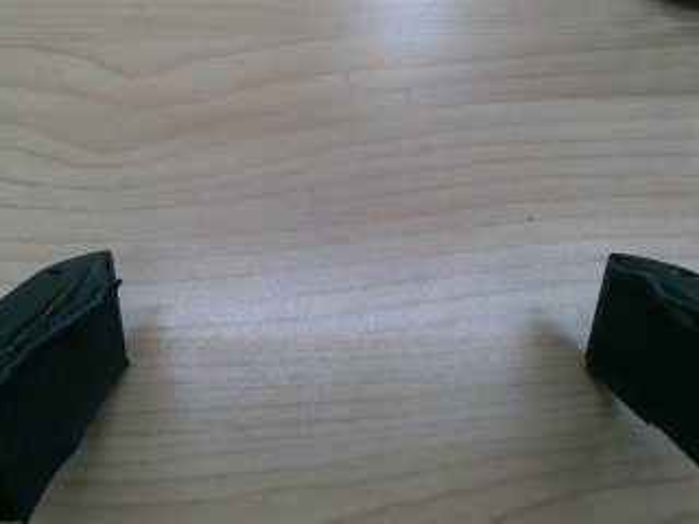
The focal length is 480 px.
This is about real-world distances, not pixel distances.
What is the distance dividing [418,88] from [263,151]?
45 millimetres

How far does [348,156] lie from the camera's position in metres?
0.117

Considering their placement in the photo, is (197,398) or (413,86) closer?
(197,398)

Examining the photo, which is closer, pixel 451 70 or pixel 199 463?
pixel 199 463

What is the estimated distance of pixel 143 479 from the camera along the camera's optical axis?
0.281 feet

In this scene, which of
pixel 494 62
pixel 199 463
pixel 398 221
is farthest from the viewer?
pixel 494 62

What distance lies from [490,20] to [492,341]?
94mm

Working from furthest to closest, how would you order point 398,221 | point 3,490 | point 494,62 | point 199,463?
1. point 494,62
2. point 398,221
3. point 199,463
4. point 3,490

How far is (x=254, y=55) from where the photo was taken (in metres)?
0.128

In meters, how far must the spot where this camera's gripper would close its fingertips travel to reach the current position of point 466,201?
0.032

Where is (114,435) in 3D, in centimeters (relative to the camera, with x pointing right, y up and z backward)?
(-4.6, -3.4, -8.8)

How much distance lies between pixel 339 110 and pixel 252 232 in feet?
0.134

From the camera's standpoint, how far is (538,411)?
0.097 metres

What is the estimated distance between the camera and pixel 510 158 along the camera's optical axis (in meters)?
0.120

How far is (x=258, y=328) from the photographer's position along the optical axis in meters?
0.099

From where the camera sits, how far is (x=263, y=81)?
124 mm

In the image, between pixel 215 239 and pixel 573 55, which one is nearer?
pixel 215 239

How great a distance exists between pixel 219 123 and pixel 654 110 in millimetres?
112

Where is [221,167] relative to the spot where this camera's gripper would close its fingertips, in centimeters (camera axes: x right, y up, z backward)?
(-3.1, 2.5, -0.1)

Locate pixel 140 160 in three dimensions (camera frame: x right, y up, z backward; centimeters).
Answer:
(-5.1, 2.5, -11.2)

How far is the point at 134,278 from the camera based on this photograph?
0.101 m

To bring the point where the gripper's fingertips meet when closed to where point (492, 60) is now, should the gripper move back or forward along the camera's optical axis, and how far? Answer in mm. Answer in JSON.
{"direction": "forward", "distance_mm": 21}

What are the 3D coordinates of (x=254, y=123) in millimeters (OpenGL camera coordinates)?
(-24, 35, -119)

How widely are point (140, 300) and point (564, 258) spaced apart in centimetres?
9.4

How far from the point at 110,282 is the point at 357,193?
0.194ft

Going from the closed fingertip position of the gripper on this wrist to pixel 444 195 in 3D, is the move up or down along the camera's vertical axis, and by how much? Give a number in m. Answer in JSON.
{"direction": "up", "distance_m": 0.018}

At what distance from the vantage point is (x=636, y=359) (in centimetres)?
7.9
